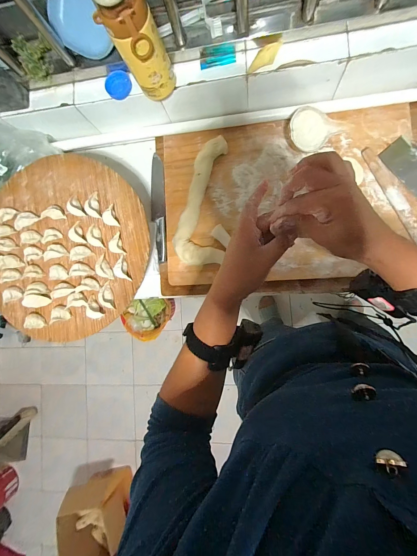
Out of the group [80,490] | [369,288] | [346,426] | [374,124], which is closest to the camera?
[346,426]

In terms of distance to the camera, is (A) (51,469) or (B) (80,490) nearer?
(B) (80,490)

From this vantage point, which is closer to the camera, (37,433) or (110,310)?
(110,310)

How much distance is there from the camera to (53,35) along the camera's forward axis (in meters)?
0.459

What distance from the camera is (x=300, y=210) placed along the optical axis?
0.860ft

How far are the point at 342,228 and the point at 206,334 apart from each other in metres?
0.193

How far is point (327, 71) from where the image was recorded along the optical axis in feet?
1.595

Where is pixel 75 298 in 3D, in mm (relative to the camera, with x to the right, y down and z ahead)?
(-289, 44, 564)

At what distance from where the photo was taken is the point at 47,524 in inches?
57.71

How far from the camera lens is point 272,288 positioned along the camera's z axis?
637 millimetres

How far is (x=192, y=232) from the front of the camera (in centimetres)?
63.3

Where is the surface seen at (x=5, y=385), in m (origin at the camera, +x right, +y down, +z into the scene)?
(-1.157, 0.612, 1.504)

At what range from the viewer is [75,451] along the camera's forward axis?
149.5cm

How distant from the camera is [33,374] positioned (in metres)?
1.499

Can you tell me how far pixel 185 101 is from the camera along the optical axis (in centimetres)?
56.7

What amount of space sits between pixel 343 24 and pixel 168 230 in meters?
0.544

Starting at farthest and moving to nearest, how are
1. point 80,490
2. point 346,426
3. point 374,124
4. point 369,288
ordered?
point 80,490 → point 374,124 → point 369,288 → point 346,426

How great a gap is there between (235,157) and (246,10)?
258mm

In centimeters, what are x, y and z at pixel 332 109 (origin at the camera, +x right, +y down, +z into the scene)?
(29.0, -39.3, 56.8)

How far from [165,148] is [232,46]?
0.260 meters

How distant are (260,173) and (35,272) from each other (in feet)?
1.899

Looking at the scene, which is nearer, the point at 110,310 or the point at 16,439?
the point at 110,310

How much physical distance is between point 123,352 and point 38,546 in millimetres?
1106
